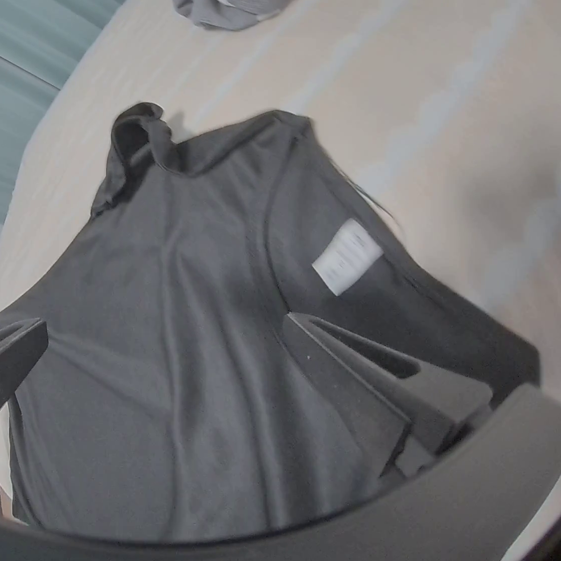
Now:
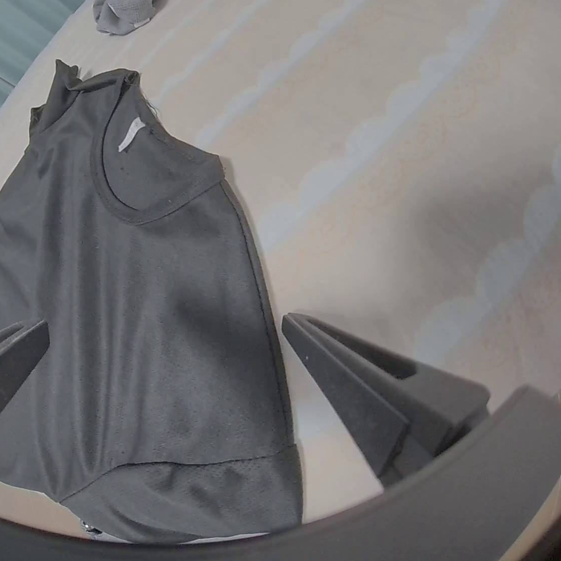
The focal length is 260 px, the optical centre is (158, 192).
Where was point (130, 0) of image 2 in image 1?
out of view
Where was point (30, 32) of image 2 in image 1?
[72, 29]
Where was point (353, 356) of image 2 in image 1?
on the gripper
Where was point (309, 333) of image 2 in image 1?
on the gripper
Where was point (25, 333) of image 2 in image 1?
on the gripper
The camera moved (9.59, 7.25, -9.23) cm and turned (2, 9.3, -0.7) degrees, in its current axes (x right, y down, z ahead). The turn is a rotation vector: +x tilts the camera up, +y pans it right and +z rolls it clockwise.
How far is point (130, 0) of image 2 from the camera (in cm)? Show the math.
In image 1: out of view, so can't triangulate
Depth by eye ≈ 29.3 cm
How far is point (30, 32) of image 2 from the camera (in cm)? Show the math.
In image 1: (72, 29)
Lens distortion: too large to triangulate
Depth by eye ≈ 124.6 cm
